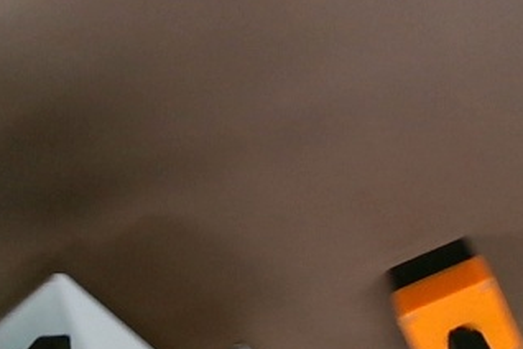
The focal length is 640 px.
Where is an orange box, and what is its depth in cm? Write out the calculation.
Pixel: (448, 288)
Opposite edges: (405, 335), (501, 292)
Span in the image = sqrt((501 - 405)^2 + (335 - 292)^2) = 105 px
True span ≈ 7.8 cm
Distance from the camera = focal length * true span / span in the image = 640 * 7.8 / 105 = 47.5 cm
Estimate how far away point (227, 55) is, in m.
0.467
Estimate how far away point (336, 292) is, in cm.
53.3
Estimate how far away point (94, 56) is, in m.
0.464
